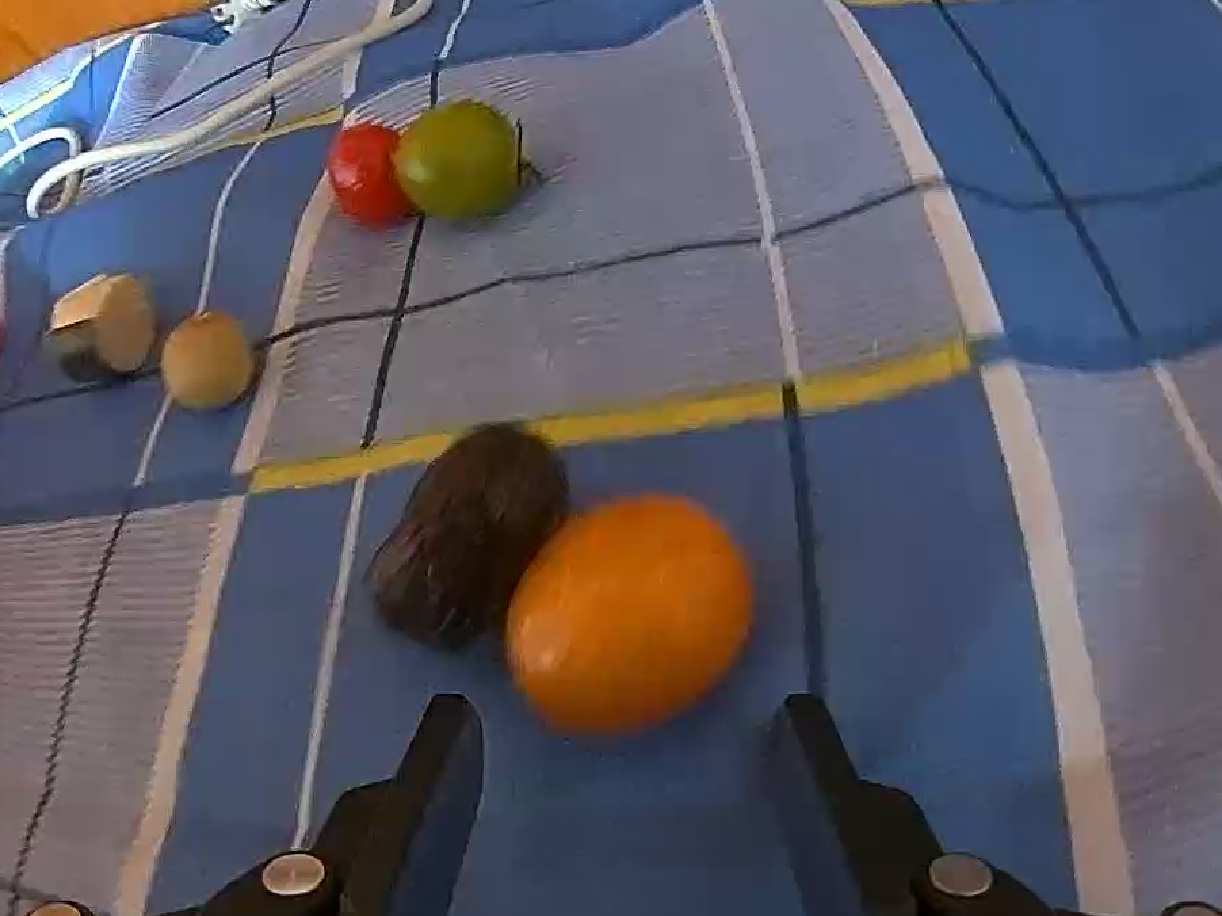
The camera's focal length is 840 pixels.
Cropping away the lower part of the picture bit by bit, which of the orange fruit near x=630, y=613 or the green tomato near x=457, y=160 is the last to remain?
the green tomato
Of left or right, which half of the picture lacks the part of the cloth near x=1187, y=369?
left
